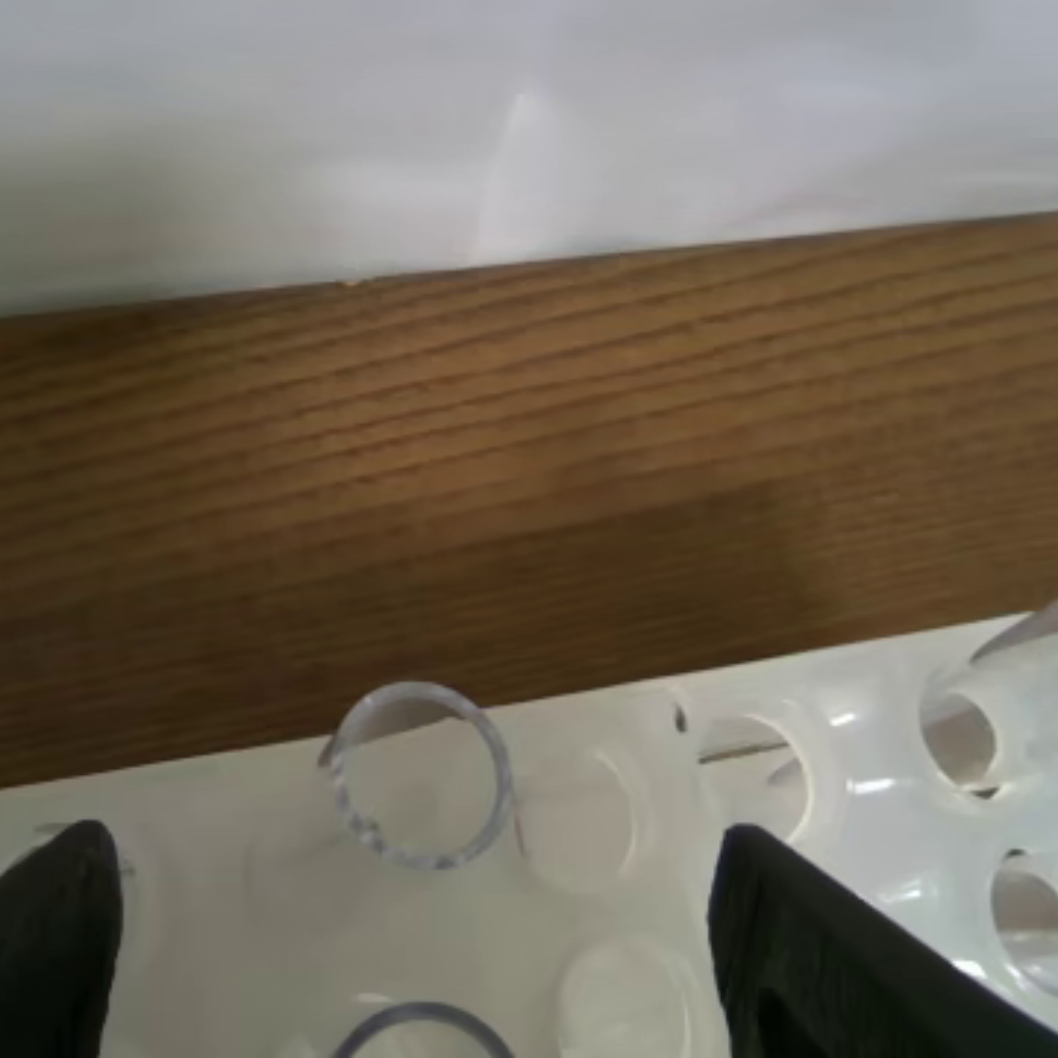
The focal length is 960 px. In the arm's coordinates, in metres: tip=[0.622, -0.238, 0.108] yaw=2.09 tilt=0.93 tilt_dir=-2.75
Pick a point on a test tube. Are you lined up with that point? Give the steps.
Test tube: at (1038, 706)
Where the gripper would land if lowered vertically: (395, 896)
Error right in the picture ≈ 0.088 m
Error up in the picture ≈ 0.029 m
Picture right, in the arm's axes = (cos(yaw), sin(yaw)) = (cos(2.09), sin(2.09)) = (-0.496, 0.868)
Picture up, in the arm's axes = (-sin(yaw), cos(yaw)) = (-0.868, -0.496)
Move = error right * picture right + error up * picture up = 0.088 * (-0.496, 0.868) + 0.029 * (-0.868, -0.496) = (-0.069, 0.062) m
New position = tip + move = (0.622, -0.238) + (-0.069, 0.062) = (0.553, -0.176) m
Length of the move = sqrt((-0.069)^2 + 0.062^2) = 0.093 m
Lined up (within 0.02 m)? 0.093 >= 0.02, so no
